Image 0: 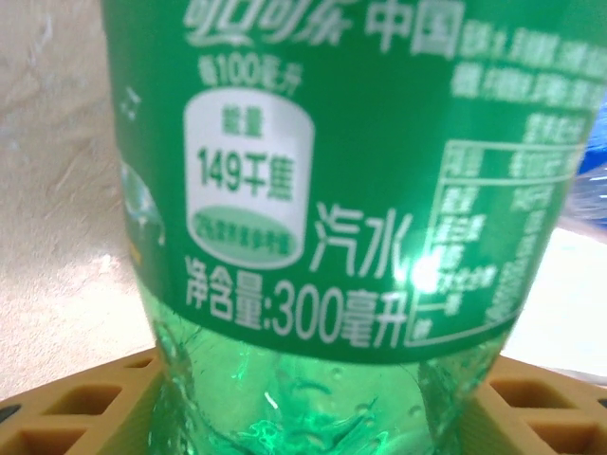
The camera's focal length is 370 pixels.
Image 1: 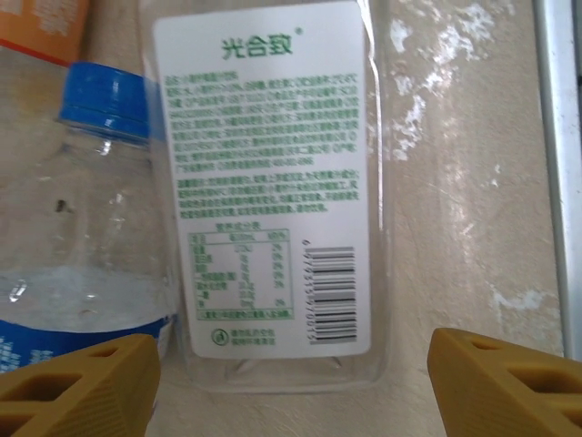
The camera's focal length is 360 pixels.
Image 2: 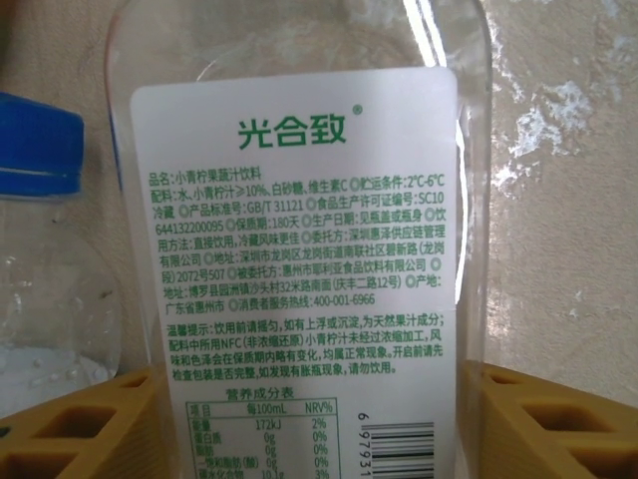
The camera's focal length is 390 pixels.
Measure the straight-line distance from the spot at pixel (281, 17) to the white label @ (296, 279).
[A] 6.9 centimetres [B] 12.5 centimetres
A
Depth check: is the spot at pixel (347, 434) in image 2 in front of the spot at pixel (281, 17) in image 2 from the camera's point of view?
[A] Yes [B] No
A
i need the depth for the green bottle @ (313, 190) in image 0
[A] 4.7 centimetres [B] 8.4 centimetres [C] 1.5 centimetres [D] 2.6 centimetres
A
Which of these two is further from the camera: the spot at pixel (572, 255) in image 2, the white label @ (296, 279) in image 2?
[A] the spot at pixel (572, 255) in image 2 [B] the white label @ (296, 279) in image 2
A
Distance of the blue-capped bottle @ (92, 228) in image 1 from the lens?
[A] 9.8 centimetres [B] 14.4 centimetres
A
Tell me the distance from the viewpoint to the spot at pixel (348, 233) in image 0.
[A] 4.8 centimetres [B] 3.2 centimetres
A
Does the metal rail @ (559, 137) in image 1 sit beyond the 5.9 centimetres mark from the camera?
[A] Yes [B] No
A
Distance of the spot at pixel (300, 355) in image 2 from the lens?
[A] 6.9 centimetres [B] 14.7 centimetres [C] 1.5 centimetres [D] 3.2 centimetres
A
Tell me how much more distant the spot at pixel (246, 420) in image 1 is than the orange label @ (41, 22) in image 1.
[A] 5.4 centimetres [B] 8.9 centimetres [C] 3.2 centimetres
A
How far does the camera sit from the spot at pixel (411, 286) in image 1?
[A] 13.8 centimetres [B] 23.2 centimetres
A
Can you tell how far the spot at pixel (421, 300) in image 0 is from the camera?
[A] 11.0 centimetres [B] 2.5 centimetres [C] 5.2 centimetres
C
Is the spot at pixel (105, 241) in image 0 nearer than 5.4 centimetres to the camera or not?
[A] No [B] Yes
A
